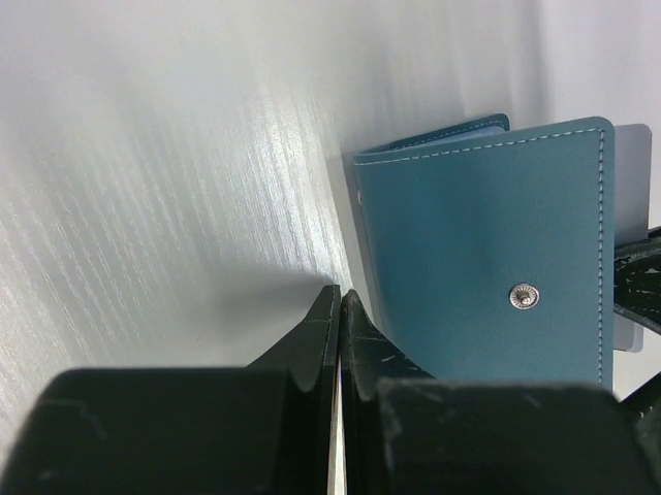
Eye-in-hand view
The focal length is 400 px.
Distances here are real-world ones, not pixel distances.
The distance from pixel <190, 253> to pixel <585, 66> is 19.7 cm.
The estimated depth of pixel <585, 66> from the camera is 18.9 cm.
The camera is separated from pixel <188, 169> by 12.1 cm.
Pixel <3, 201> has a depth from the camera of 10.3 cm.
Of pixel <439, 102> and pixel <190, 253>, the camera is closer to pixel <190, 253>.
